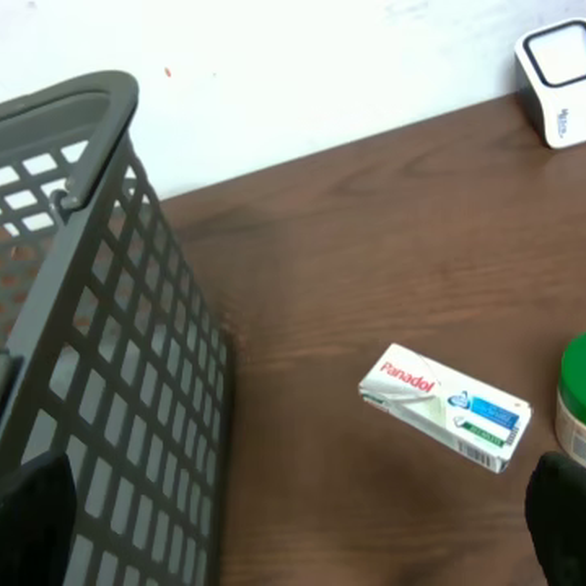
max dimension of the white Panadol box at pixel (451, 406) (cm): 12
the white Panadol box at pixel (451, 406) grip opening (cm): 5
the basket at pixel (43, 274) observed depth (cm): 23
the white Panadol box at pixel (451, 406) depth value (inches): 15
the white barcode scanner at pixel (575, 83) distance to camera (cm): 54
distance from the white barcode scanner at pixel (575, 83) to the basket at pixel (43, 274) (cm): 54
